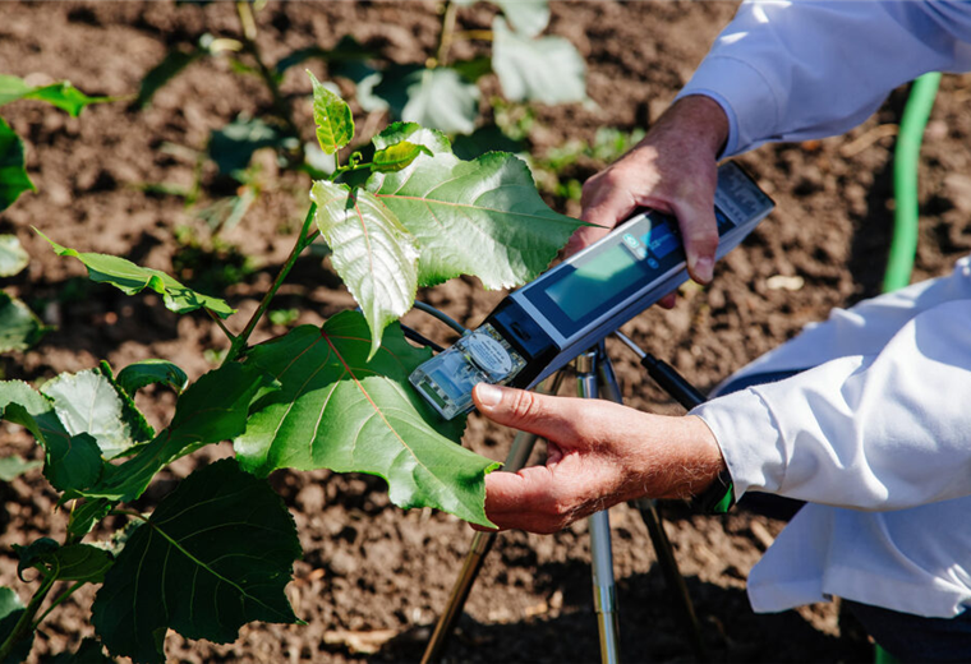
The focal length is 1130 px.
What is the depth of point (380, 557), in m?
1.286
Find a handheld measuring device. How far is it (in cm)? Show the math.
Location: (583, 300)
Opposite edges: (424, 397), (759, 190)
Apparent span = sqrt((759 - 424)^2 + (397 - 190)^2) = 394 px
Real span: about 32.0 cm
Depth = focal length * real span / apparent span = 1130 * 32.0 / 394 = 91.8 cm
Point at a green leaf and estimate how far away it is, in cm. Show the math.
Location: (360, 419)
Opposite edges: (251, 355), (483, 488)
Apparent span = sqrt((483 - 251)^2 + (488 - 355)^2) = 267 px
Real span: about 19.3 cm
Depth = focal length * real span / apparent span = 1130 * 19.3 / 267 = 81.7 cm
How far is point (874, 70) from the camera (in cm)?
115.1
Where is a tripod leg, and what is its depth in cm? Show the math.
Location: (599, 539)
Opposite edges: (587, 353), (610, 662)
Apparent span = sqrt((610 - 587)^2 + (662 - 353)^2) = 310 px
Real span: about 26.9 cm
Depth = focal length * real span / apparent span = 1130 * 26.9 / 310 = 98.1 cm
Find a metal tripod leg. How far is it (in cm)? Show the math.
Location: (658, 533)
Opposite edges: (602, 351), (702, 663)
Apparent span = sqrt((702 - 602)^2 + (663 - 351)^2) = 328 px
Real span: about 31.1 cm
Depth = focal length * real span / apparent span = 1130 * 31.1 / 328 = 107.1 cm
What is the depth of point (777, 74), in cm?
112.2
